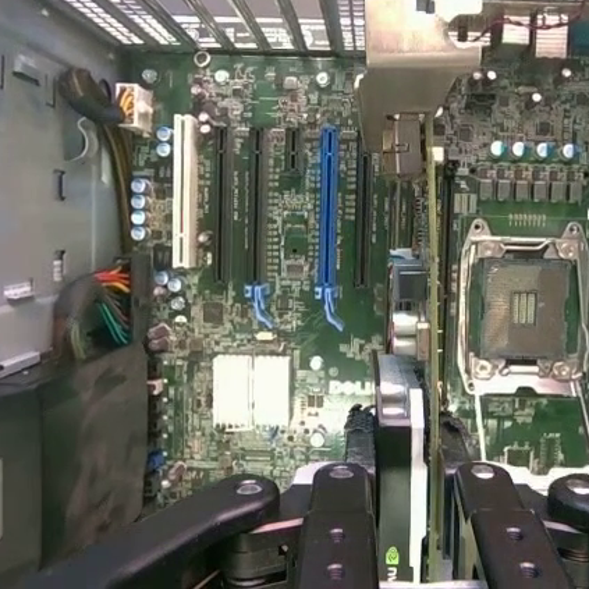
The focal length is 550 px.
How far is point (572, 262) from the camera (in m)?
0.318
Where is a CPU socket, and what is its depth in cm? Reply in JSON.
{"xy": [522, 293], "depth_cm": 32.0}
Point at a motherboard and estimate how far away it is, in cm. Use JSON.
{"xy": [275, 227], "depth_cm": 31.8}
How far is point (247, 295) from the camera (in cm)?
30.9
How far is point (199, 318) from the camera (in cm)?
32.0
